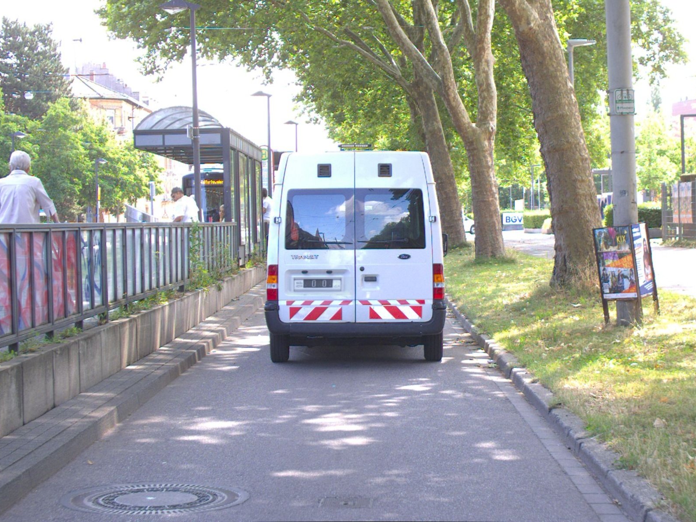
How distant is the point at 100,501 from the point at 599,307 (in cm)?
1265

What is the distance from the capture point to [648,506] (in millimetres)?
7759

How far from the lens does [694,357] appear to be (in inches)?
569

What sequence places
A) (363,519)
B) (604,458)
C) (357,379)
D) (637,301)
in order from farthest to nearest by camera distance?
(637,301) > (357,379) > (604,458) > (363,519)

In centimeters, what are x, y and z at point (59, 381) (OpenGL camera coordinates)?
(-215, -89, -1112)

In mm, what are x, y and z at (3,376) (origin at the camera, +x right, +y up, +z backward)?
(-2191, -733, -9511)

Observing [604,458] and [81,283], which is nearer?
[604,458]

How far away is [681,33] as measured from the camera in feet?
157

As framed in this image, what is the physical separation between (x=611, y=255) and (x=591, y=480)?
930 centimetres

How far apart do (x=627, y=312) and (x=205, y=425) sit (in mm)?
9282

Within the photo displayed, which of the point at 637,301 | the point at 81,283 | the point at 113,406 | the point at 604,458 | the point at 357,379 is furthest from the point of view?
the point at 637,301

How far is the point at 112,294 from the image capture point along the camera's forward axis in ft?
46.5

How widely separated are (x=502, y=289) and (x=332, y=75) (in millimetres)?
27922

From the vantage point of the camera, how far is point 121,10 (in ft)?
153

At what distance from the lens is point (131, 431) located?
11029mm

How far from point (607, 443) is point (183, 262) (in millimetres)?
10086

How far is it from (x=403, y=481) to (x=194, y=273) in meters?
11.7

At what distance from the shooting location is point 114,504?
814 cm

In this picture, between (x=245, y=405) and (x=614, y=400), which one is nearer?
(x=614, y=400)

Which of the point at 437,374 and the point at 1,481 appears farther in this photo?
the point at 437,374

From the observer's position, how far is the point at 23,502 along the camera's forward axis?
8.11 m

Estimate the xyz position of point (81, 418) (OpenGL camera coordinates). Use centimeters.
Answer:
(-193, -113, -1082)

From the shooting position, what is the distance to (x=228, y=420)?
11.7 metres
